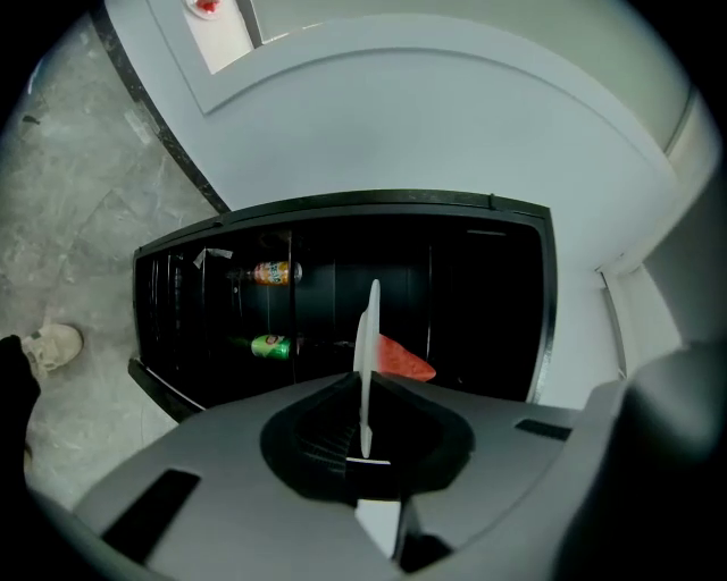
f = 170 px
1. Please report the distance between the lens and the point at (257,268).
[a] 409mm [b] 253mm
[a]
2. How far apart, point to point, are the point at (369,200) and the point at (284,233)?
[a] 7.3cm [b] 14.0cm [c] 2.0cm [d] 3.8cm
[b]
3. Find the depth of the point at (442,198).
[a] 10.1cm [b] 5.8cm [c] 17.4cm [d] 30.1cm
[c]
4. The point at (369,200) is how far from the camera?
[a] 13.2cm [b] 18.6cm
[b]
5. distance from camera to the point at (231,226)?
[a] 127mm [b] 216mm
[b]
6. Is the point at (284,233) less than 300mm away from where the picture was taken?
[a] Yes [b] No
[a]
